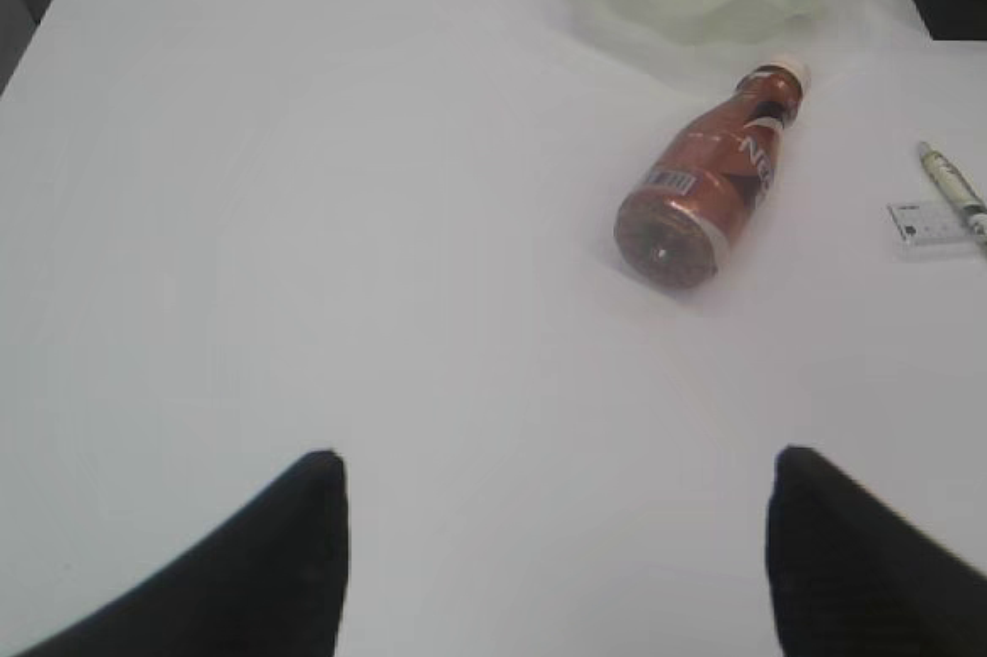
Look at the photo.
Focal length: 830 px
Euclidean distance, fingertips → the brown plastic coffee bottle? No need to be exact. 0.28 m
